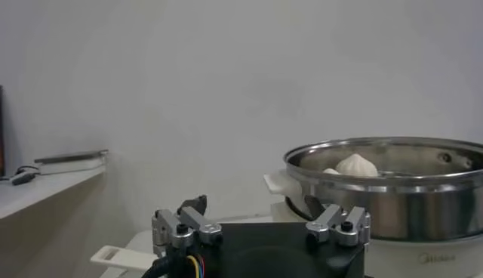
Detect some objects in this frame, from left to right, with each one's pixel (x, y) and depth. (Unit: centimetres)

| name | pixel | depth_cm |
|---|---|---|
| white plastic handle | [108, 255] | 43.6 |
| white plastic handle | [279, 182] | 36.7 |
| white steamed bun | [355, 165] | 42.4 |
| silver steamer pot | [426, 189] | 25.9 |
| white electric cooker | [456, 258] | 27.1 |

